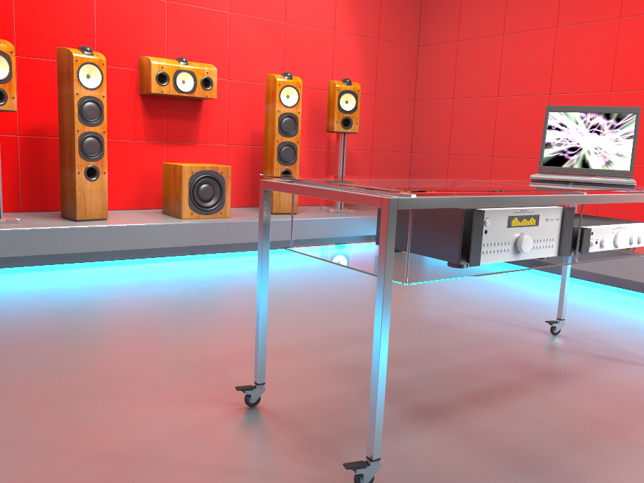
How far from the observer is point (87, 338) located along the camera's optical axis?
2411mm

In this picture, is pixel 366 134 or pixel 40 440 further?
pixel 366 134

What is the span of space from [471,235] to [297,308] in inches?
60.5

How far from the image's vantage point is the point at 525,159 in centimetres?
503

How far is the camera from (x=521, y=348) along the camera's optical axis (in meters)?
2.52

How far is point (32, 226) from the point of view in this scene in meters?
3.56

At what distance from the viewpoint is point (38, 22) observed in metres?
4.04

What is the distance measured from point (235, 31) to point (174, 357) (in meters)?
3.31

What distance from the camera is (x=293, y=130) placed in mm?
4645

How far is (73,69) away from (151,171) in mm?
1076

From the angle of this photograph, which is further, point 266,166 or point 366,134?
point 366,134

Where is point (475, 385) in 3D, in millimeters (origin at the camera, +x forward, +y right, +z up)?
(2096, 521, -490)

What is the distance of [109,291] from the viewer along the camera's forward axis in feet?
10.3

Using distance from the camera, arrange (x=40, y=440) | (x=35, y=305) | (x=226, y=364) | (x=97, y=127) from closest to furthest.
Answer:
(x=40, y=440) < (x=226, y=364) < (x=35, y=305) < (x=97, y=127)

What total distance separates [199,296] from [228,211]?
51.1 inches

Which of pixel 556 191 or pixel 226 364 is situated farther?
pixel 226 364

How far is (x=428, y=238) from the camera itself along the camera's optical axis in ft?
5.46

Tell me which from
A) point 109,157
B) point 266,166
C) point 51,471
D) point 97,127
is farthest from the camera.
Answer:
point 266,166

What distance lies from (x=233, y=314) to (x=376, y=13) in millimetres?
3747

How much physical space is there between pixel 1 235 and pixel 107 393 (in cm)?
189

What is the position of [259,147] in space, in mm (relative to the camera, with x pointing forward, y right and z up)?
(5108, -511, 769)

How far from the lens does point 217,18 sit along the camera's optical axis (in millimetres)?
4737

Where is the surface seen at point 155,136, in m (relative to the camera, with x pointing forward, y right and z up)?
(4.59, -1.22, 0.77)
